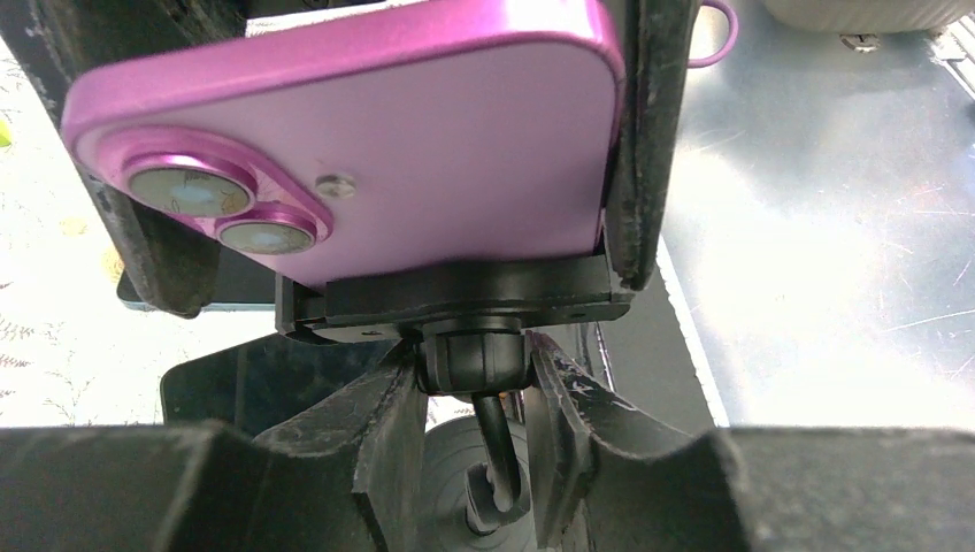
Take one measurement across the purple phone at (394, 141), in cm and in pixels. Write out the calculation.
Actual size ≈ 6.7 cm
Opposite edges: (102, 180), (616, 113)
Apparent size = √((616 - 102)² + (180 - 113)²) = 518 px
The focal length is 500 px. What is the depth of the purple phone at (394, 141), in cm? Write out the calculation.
Depth = focal length × actual size / apparent size = 500 × 6.7 / 518 = 6.5 cm
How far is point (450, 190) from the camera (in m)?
0.077
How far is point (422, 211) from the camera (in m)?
0.083
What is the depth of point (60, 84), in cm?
7.1
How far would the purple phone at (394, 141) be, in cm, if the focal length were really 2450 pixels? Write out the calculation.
Depth = focal length × actual size / apparent size = 2450 × 6.7 / 518 = 31.7 cm
